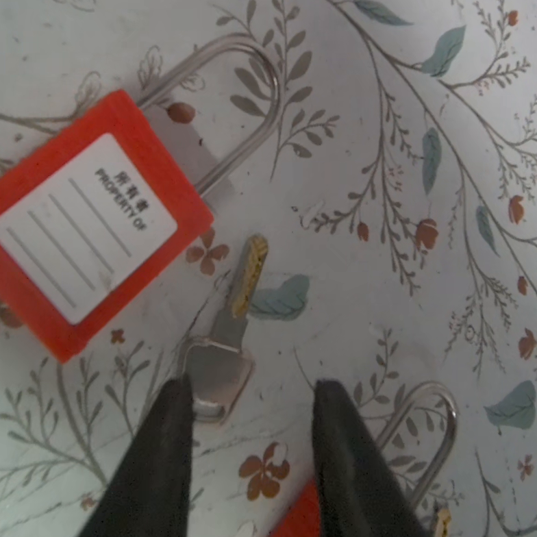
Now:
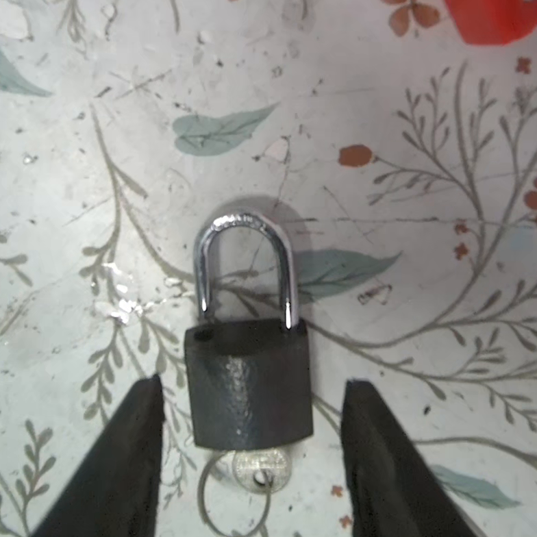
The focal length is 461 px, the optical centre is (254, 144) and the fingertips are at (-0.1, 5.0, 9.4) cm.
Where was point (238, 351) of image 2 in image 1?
out of view
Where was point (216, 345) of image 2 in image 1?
out of view
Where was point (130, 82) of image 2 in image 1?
out of view
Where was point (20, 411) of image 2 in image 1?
out of view
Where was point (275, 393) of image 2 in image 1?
out of view
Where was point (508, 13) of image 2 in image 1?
[59, 340]
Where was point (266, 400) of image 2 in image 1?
out of view
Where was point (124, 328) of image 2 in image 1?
out of view
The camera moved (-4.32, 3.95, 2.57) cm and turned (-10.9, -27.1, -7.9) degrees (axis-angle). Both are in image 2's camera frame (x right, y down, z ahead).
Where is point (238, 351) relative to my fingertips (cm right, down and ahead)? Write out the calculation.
Same point in image 1: out of view, so can't triangulate
Depth by eye ≈ 11.2 cm
Right of the camera ≈ -0.4 cm
Down from the camera ≈ 4.7 cm
Offset = (right, down, depth) − fingertips = (-0.4, 4.7, 11.2) − (-0.1, 5.0, 9.4) = (-0.3, -0.3, 1.8) cm
Between the fingers? no
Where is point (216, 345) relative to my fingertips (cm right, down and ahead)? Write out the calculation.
Same point in image 1: out of view, so can't triangulate
Depth by eye ≈ 11.4 cm
Right of the camera ≈ -0.9 cm
Down from the camera ≈ 4.7 cm
Offset = (right, down, depth) − fingertips = (-0.9, 4.7, 11.4) − (-0.1, 5.0, 9.4) = (-0.8, -0.3, 2.0) cm
Between the fingers? no
